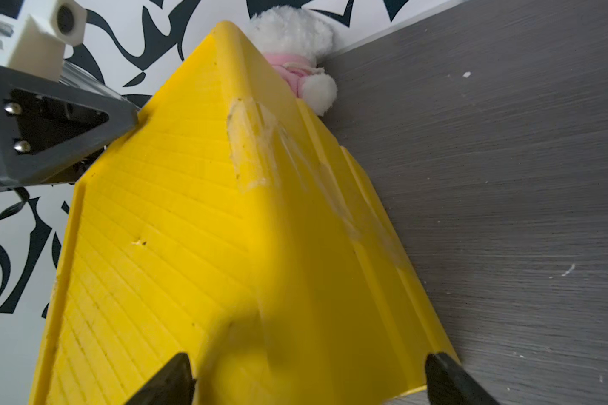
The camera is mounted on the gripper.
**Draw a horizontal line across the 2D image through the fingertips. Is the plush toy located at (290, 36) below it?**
no

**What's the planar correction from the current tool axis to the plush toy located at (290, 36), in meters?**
left 0.041 m and up 0.104 m

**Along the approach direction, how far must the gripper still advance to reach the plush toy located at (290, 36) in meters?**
0.391 m

